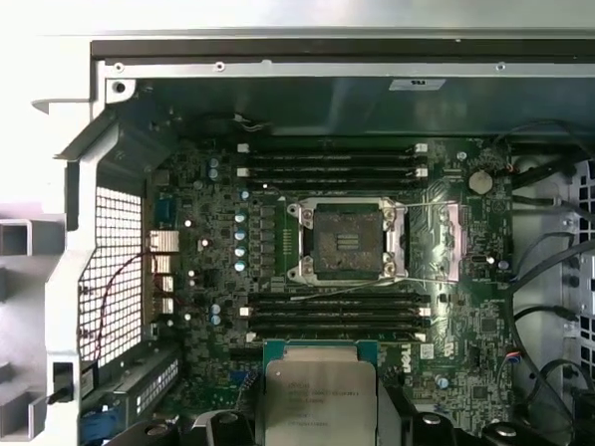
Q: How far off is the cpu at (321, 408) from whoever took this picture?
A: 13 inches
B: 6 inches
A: B
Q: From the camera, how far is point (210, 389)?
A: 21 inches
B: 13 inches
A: B
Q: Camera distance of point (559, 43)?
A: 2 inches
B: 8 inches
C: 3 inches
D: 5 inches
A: B
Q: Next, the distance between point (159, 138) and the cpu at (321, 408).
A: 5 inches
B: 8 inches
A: B
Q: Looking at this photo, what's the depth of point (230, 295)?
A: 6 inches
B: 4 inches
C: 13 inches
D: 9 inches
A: C
